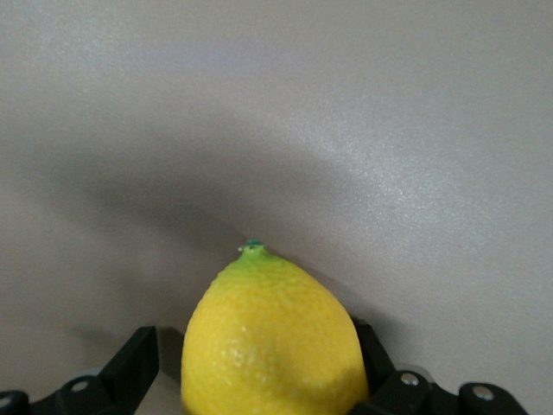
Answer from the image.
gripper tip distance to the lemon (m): 0.065
